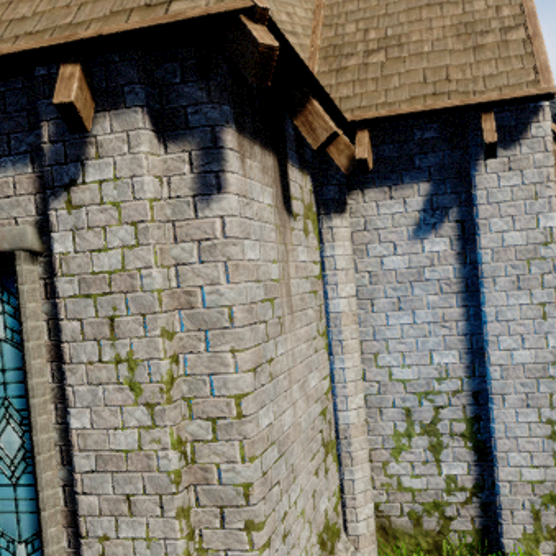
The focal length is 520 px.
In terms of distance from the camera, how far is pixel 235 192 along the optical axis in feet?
14.9

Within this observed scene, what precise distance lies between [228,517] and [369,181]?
177 inches

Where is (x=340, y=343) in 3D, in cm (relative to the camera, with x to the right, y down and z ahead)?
(86, 87, 691)

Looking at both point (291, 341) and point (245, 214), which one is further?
point (291, 341)

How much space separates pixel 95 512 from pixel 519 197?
5.62m

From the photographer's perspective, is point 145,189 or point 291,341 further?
point 291,341

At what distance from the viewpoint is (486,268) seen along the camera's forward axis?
20.8ft

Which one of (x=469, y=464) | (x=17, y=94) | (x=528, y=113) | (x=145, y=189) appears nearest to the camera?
(x=145, y=189)

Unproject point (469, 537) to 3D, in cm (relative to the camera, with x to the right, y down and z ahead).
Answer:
(258, 347, 666)

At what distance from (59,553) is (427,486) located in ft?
14.3

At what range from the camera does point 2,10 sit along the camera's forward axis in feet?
16.3

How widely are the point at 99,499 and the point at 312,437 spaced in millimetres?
2335

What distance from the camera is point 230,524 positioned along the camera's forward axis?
449 centimetres

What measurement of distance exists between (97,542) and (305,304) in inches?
121

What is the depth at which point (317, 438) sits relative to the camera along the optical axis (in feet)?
20.4

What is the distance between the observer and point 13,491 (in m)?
5.40

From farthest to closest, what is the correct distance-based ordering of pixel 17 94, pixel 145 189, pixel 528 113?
1. pixel 528 113
2. pixel 17 94
3. pixel 145 189

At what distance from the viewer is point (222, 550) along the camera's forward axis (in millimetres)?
4516

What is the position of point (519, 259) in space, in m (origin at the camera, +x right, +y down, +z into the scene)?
(3.03, -0.23, 6.20)

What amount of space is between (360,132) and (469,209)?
1.74 meters

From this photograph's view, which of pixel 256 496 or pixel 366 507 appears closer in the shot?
pixel 256 496

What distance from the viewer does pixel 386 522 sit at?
7038 millimetres

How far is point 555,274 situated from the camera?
6.06m
